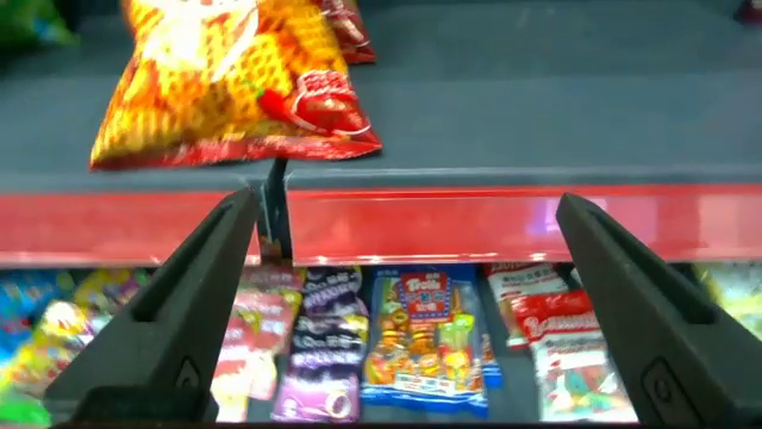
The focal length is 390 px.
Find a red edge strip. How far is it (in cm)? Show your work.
Position in the image: (432, 224)
Edge pixels: (524, 186), (525, 260)
Apparent size = √((525 − 524)² + (260 − 186)²) = 74 px
Actual size ≈ 3.6 cm
Depth = focal length × actual size ÷ apparent size = 390 × 3.6 ÷ 74 = 19.0 cm
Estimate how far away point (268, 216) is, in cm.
19.1
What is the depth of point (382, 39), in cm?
30.2
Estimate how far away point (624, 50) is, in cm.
27.9
